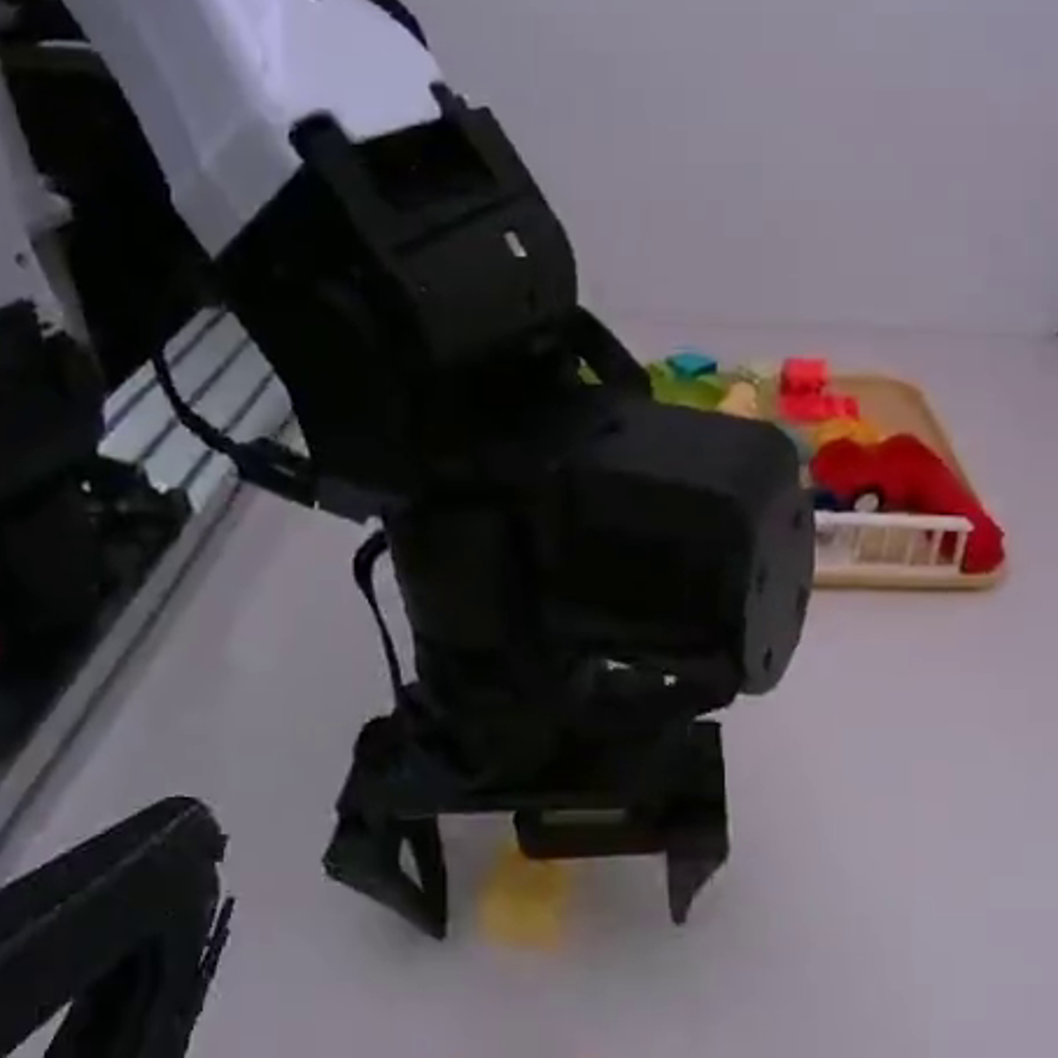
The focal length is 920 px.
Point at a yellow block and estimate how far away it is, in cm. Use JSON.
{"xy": [527, 893], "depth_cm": 38.6}
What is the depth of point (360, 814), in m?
0.319
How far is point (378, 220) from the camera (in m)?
0.202
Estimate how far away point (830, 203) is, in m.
0.825
